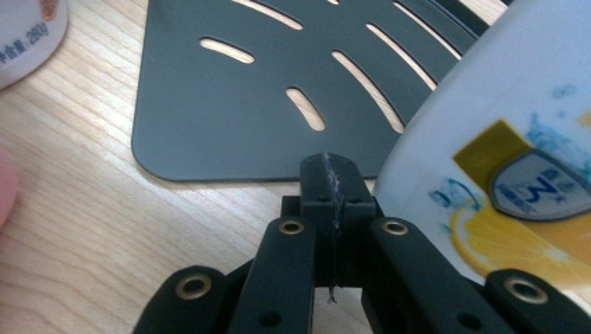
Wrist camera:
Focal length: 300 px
> I'd like to know which is nearer the camera: the spot at pixel (351, 34) or the spot at pixel (180, 223).
spot at pixel (180, 223)
> I'd like to know which is nearer the camera: the spot at pixel (131, 46) or the spot at pixel (400, 249).
spot at pixel (400, 249)
> I'd like to know which is nearer the camera: the spot at pixel (269, 45) or the spot at pixel (156, 145).
spot at pixel (156, 145)
